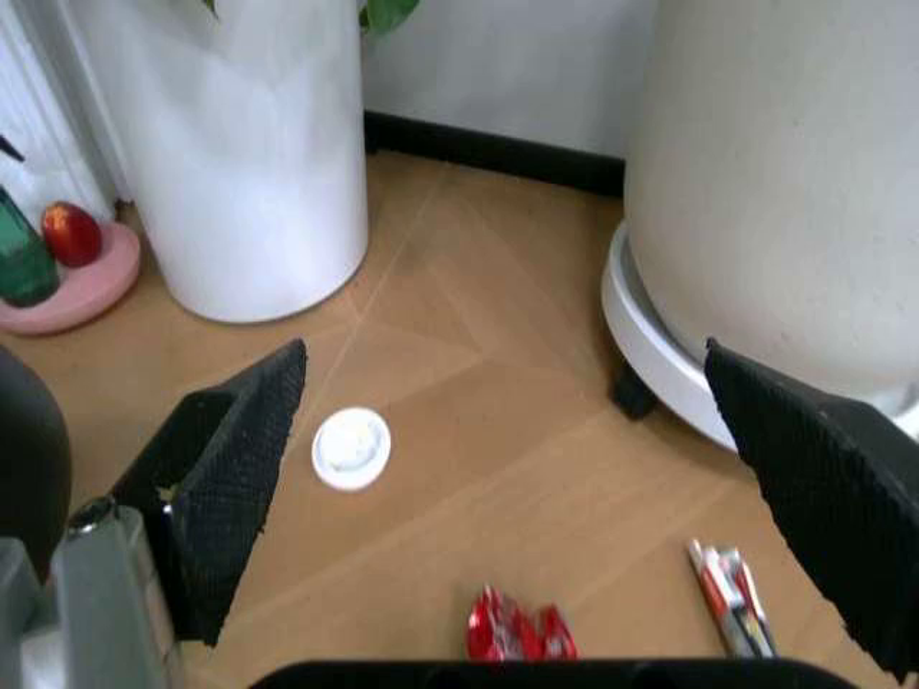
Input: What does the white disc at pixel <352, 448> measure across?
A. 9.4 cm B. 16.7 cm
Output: A.
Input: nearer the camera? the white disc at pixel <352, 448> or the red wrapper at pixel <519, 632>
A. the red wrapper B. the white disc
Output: A.
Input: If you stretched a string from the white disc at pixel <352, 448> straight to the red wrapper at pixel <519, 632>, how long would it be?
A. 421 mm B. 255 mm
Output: B.
